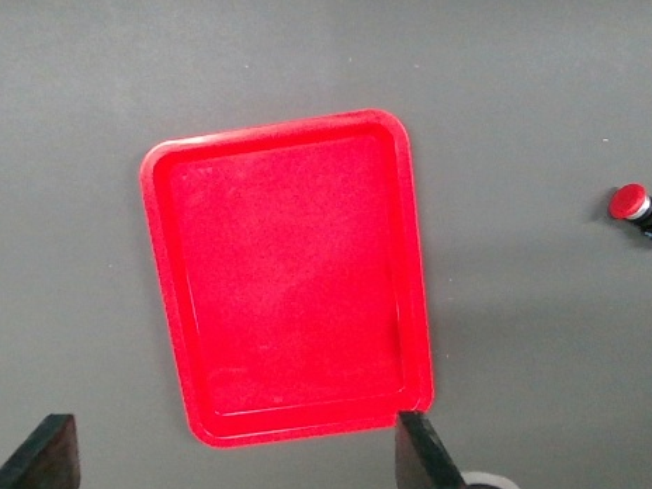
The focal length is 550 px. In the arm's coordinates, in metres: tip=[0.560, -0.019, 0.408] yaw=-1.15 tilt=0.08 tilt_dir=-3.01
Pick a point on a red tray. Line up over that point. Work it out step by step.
Red tray: pixel (291, 277)
Where the gripper would land: (271, 237)
Gap right in the picture ~ 0.021 m
Gap up in the picture ~ -0.044 m
Picture right, in the arm's axes = (cos(yaw), sin(yaw)) = (cos(-1.15), sin(-1.15)) = (0.408, -0.913)
Picture up, in the arm's axes = (-sin(yaw), cos(yaw)) = (0.913, 0.408)
Move = gap right * picture right + gap up * picture up = 0.021 * (0.408, -0.913) + (-0.044) * (0.913, 0.408) = (-0.032, -0.037) m
New position = tip + move = (0.560, -0.019) + (-0.032, -0.037) = (0.528, -0.056) m
Distance to move = sqrt((-0.032)**2 + (-0.037)**2) = 0.049 m
Lined up to begin with (within 0.02 m)? 0.049 >= 0.02, so no
